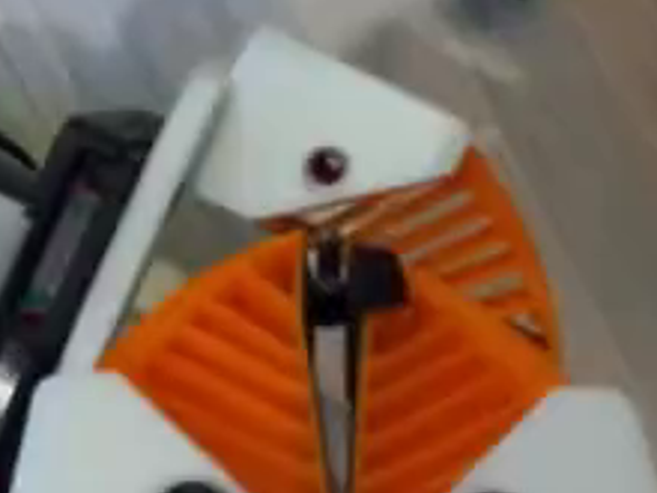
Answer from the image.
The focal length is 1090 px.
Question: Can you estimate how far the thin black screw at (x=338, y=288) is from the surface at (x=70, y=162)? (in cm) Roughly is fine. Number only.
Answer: 7

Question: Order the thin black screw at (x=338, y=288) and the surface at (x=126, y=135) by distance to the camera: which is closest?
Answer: thin black screw at (x=338, y=288)

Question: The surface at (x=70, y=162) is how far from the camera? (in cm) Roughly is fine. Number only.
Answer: 23

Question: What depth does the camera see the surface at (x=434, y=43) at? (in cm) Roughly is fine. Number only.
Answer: 40

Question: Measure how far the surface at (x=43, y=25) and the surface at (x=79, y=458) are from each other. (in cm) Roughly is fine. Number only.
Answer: 31

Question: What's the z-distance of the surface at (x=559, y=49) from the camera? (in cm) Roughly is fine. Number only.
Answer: 39

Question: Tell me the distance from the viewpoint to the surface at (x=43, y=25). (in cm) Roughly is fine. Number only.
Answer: 42

